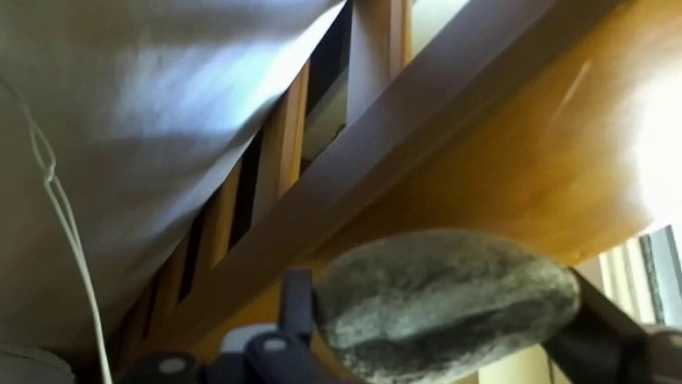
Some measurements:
Of the two, the headrest at 522,165 and point 294,63, which one is farther back? point 294,63
how far the headrest at 522,165 from point 445,184
Answer in cm. 1.6
Does point 461,282 sit beyond the 20 centimetres mark from the camera? True or false? false
How far does point 630,113 lie from the point of view of this shot in cm? 11.6
In this image, is point 313,259 over 40 centimetres away from the camera? True or false? false
Find which of point 12,69 and point 445,184 lies farther from the camera. point 12,69
Say whether point 469,288 is located less than 5 centimetres from the camera that shot this. True or false? false
